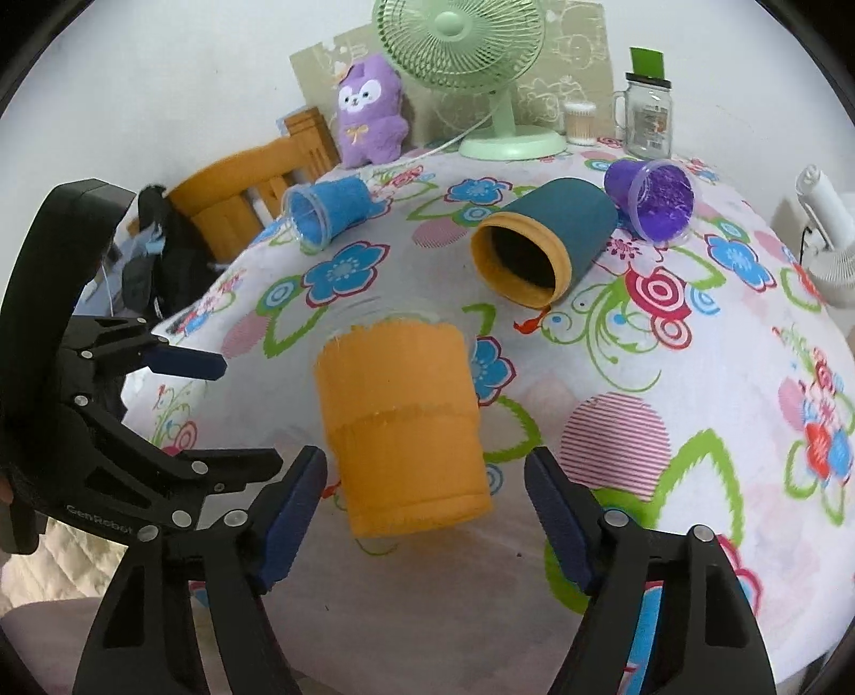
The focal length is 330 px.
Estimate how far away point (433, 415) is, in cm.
10.7
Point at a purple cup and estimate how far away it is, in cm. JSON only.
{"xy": [657, 196], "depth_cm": 22.3}
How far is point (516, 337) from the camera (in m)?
0.189
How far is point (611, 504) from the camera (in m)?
0.118
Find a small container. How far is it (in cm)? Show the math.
Pixel: (393, 377)
Edge pixels: (324, 426), (477, 404)
Size in pixels = √((477 - 324)² + (426 - 404)²) = 155 px
True size ≈ 5.6 cm
Depth = focal length × true size / size in pixels = 330 × 5.6 / 155 = 11.9 cm
